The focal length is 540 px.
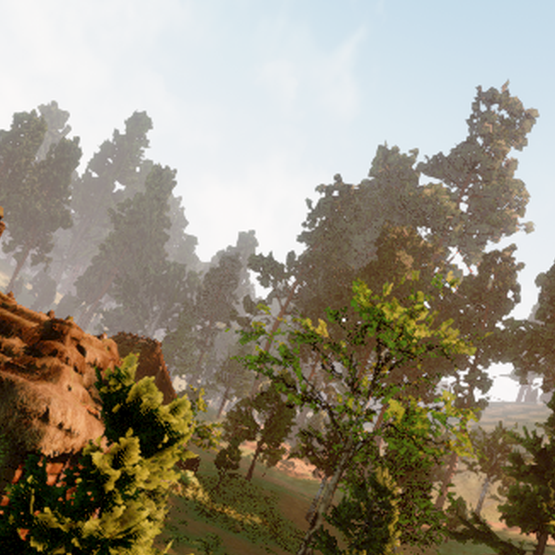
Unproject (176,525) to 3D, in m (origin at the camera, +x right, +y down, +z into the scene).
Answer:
(-4.59, 11.35, 23.48)

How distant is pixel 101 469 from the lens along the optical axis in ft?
17.3

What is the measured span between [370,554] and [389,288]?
1008 cm

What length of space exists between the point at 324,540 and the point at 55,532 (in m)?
14.9

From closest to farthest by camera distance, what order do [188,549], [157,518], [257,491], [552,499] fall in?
[157,518]
[188,549]
[552,499]
[257,491]

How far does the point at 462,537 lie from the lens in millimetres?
25117

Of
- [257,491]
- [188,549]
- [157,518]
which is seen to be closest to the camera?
[157,518]

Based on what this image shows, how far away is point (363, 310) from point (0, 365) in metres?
12.5

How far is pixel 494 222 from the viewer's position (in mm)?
76343

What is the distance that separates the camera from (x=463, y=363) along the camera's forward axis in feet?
196

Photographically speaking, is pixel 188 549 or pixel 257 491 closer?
pixel 188 549

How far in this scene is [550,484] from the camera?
913 inches

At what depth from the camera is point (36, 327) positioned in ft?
55.7

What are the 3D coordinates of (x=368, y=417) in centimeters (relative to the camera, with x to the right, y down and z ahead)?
(420, 651, 2396)

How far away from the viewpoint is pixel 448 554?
3539 centimetres

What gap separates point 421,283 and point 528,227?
27126 mm

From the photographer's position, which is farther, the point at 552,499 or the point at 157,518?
the point at 552,499

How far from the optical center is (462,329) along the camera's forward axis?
56046 mm

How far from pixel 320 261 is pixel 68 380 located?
56.3 metres

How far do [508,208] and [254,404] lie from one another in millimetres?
52368

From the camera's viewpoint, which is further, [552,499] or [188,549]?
[552,499]

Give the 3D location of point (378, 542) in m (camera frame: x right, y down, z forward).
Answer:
(3.44, 8.96, 17.02)

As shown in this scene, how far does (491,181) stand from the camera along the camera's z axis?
78999 millimetres
